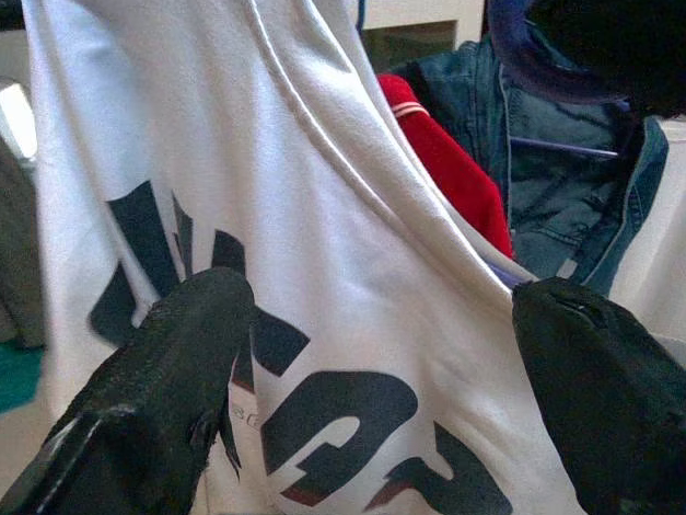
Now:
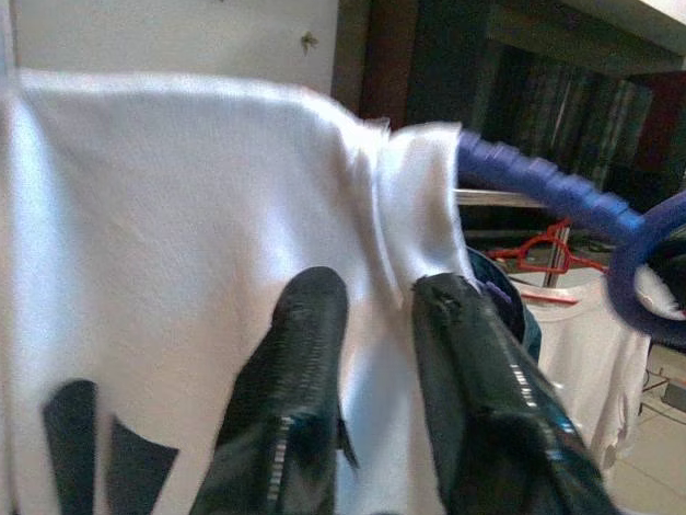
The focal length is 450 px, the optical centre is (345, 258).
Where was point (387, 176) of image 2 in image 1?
out of view
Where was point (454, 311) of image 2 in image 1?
on the gripper
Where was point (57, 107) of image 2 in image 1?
out of view
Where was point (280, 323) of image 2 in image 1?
on the gripper
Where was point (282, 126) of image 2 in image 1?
out of view
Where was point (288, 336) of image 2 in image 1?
on the gripper
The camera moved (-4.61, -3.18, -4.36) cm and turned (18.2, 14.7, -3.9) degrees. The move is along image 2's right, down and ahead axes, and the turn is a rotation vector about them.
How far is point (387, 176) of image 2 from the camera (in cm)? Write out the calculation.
Match in image 1: out of view, so can't triangulate
Estimated depth ≈ 10.4 cm
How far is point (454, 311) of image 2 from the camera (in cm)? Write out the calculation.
Match in image 1: it moves with the camera, so can't triangulate
Estimated depth ≈ 7.8 cm
